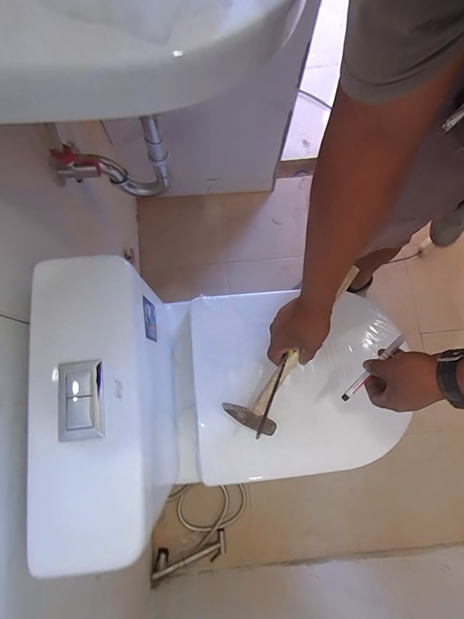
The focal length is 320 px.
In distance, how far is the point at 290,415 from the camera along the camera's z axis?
574 mm

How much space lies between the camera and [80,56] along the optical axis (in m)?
0.227

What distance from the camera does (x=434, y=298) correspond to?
3.326ft

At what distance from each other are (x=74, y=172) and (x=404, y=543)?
1221 mm

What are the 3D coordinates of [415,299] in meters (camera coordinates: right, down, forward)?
(0.584, -0.030, 1.025)

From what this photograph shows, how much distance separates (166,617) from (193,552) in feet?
0.538

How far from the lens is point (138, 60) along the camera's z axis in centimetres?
23.4

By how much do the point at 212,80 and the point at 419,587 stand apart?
3.474 ft

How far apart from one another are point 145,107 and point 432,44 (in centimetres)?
20.9

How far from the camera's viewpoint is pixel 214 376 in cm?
59.4

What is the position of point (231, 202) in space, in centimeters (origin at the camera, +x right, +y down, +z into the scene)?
(-0.1, -37.1, 112.7)

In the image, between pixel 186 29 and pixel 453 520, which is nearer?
pixel 186 29

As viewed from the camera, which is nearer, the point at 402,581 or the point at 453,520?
the point at 402,581

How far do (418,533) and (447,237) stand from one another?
0.859 metres

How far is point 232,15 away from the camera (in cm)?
24.5

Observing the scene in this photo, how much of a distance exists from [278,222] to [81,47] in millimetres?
912

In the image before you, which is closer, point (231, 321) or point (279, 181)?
point (231, 321)

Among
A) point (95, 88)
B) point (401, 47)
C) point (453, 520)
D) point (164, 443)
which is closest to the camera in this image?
point (401, 47)

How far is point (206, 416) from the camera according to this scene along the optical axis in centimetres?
57.1

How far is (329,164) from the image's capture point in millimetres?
338

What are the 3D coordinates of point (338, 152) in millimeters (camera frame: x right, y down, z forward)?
(107, -159, 327)

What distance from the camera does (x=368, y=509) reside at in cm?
96.8

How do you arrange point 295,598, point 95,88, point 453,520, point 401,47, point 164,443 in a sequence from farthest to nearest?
point 453,520 → point 295,598 → point 164,443 → point 95,88 → point 401,47
